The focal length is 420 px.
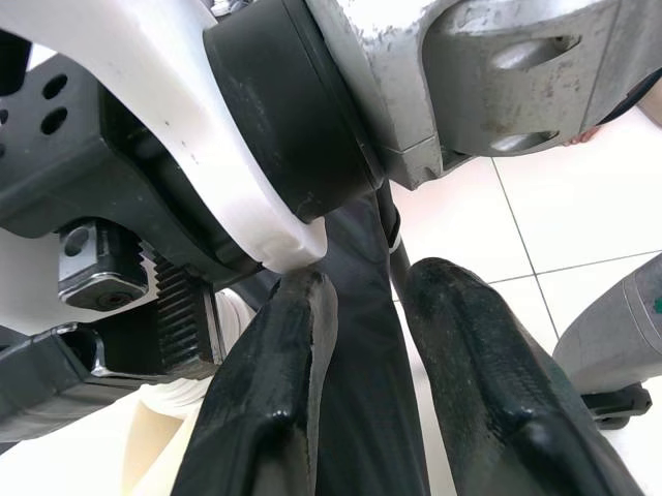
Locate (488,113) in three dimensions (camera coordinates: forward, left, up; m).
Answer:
(0.064, -0.023, 0.021)

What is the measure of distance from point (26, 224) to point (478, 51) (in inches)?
3.01

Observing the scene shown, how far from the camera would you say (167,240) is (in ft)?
0.262

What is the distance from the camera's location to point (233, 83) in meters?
0.067

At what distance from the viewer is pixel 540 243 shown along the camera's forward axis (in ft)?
2.995

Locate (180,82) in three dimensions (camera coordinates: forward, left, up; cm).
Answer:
(6.0, 2.2, 2.4)

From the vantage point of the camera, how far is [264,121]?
0.069 meters

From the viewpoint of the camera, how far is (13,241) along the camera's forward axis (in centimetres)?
7.4

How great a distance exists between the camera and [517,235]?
3.056ft

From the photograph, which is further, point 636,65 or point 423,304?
point 423,304

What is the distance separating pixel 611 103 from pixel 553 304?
89.3 cm

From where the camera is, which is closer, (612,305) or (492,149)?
(492,149)

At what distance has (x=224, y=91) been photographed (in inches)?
2.64

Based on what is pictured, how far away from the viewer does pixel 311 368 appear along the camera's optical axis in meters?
0.065

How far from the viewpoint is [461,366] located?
0.213 ft

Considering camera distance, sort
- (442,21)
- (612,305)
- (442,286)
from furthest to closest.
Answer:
(612,305)
(442,286)
(442,21)

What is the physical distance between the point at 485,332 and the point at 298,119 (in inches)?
1.78

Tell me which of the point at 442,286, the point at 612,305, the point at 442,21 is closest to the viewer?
the point at 442,21

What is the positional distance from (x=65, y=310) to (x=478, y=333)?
0.077m

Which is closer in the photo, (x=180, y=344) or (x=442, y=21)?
(x=442, y=21)

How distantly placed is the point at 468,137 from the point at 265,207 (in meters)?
0.036

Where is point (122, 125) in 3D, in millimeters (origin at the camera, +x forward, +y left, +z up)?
(69, 35, 20)

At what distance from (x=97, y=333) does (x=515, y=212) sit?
991mm
